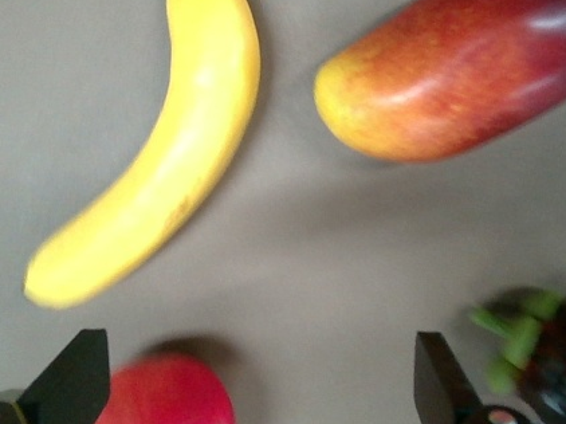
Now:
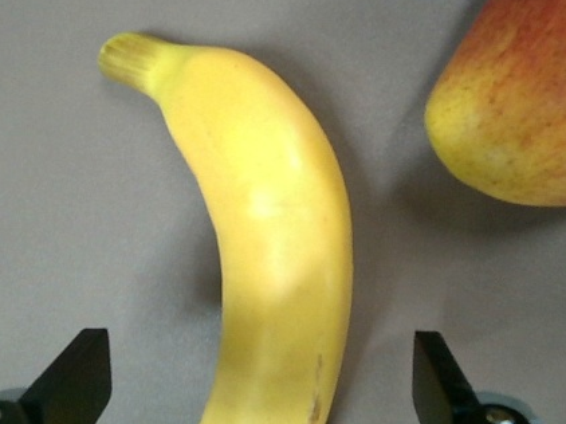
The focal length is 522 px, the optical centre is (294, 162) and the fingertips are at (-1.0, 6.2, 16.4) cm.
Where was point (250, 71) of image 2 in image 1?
out of view
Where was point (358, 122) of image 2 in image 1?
[284, 56]
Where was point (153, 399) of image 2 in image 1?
[78, 169]
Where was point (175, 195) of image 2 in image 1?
[150, 45]
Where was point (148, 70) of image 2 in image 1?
out of view
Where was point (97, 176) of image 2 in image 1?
[100, 9]
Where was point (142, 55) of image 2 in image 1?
out of view
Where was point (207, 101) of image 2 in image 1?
[198, 1]
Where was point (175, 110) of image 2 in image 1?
out of view
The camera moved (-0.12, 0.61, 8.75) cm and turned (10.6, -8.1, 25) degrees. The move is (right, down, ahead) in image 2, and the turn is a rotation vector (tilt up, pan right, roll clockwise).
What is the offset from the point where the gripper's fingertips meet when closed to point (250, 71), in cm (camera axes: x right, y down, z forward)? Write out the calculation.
Same point in image 1: out of view, so can't triangulate
Estimated depth ≈ 14.7 cm
Right of the camera = (x - centre x) · depth / focal length = (250 - 294) · 14.7 / 522 = -1.2 cm
Down from the camera = (y - centre y) · depth / focal length = (71 - 162) · 14.7 / 522 = -2.6 cm
Offset = (right, down, depth) - fingertips = (-1.2, -2.6, 14.7) - (-1.0, 6.2, 16.4) = (-0.2, -8.8, -1.7) cm
Between the fingers? no
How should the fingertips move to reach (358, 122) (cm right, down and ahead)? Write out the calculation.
Same point in image 1: (284, 56)
Lens distortion: small
Corrected for the turn = (284, 56) rotated by (-10.6, 8.1, -25) degrees = (333, 149)
Shift in y = 149 - 122 = 27 px
Pixels from centre = 149 - 162 = -13 px
Depth = (focal length · move down - pixels from centre · move ahead) / shift = (522 · 0.61 - (-13) · 8.75) / 27 = (318.42 - (-113.75)) / 27 = 432.17 / 27 = 16.0 cm
Right of the camera = (x - centre x) · depth / focal length = (358 - 294) · 16.0 / 522 = 2.0 cm
Down from the camera = (y - centre y) · depth / focal length = (122 - 162) · 16.0 / 522 = -1.2 cm
Offset = (right, down, depth) - fingertips = (2.0, -1.2, 16.0) - (-1.0, 6.2, 16.4) = (3.0, -7.4, -0.4) cm
Between the fingers? no
